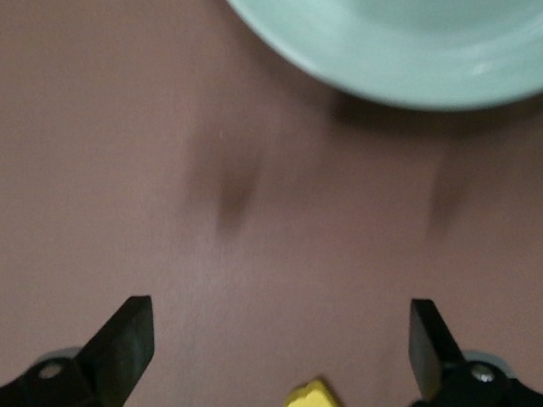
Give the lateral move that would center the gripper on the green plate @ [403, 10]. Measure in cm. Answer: right by 5
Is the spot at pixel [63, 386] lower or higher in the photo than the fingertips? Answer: lower
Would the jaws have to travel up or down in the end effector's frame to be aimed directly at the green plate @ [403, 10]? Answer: up
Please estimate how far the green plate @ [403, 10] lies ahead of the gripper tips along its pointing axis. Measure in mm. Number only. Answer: 26
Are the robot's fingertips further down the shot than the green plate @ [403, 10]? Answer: yes
